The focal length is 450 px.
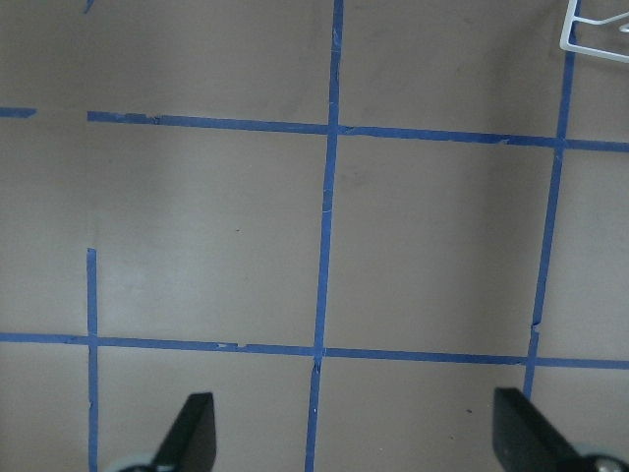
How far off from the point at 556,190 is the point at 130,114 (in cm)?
45.1

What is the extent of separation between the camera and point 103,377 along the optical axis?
0.501 m

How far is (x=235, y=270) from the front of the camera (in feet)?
1.597

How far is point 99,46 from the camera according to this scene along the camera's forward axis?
453 mm

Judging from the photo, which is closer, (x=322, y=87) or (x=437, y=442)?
(x=322, y=87)

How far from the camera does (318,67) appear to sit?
0.459 m

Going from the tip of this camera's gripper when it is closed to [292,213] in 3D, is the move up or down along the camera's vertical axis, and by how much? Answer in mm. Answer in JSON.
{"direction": "up", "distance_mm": 80}

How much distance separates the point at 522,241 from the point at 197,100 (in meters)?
0.372

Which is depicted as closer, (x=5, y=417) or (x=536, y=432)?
(x=536, y=432)

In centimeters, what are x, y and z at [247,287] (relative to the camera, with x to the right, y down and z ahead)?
(-7.8, 5.9, 49.0)

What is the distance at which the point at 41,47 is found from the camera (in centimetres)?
45.2

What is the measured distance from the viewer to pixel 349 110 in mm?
466

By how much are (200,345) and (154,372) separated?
5.9 centimetres

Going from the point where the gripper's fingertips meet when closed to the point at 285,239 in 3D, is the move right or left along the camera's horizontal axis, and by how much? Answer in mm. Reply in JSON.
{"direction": "left", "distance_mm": 47}

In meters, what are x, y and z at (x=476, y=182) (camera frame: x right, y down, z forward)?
(0.164, -0.053, 0.478)

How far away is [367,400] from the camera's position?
0.510 metres

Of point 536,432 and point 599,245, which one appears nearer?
point 536,432

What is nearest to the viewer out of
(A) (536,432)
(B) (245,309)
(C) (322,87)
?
(A) (536,432)

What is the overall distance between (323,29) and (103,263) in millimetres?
334

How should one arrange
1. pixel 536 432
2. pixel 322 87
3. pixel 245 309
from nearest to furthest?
pixel 536 432
pixel 322 87
pixel 245 309

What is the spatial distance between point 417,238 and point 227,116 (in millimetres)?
235

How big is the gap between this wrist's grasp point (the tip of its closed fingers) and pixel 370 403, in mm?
378

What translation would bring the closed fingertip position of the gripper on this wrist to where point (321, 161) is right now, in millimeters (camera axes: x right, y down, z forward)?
(-9, -134, 313)

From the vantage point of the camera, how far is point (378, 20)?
45.4 cm

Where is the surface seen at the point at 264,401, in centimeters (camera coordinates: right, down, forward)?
(-6.2, 18.8, 50.8)

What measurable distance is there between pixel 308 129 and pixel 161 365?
0.302 m

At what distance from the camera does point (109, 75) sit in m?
0.457
